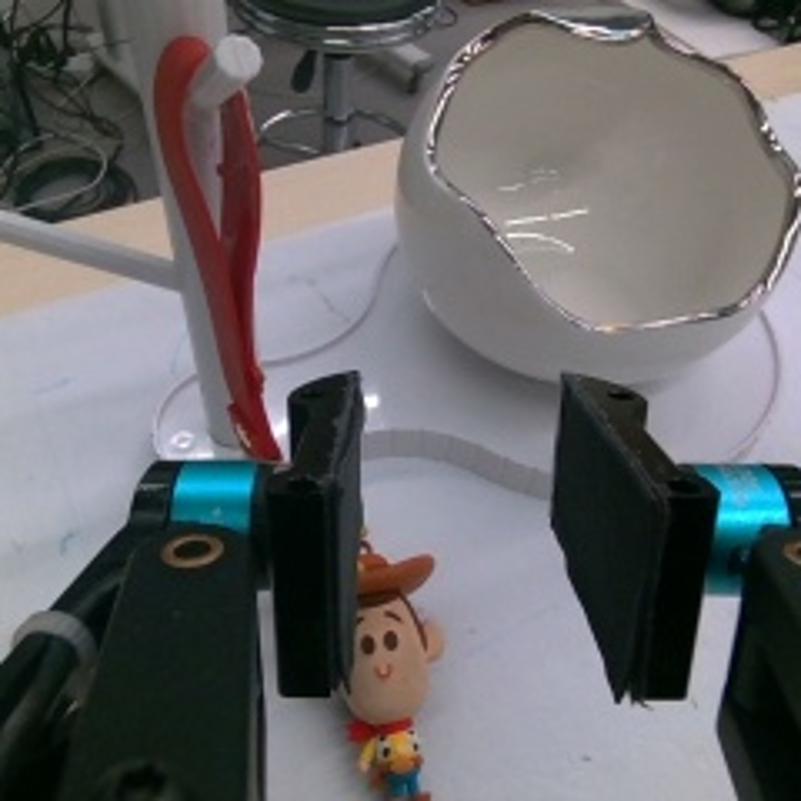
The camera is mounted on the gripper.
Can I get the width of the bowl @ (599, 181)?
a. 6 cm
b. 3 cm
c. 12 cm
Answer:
c
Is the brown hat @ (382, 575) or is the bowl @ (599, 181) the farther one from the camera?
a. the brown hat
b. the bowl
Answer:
b
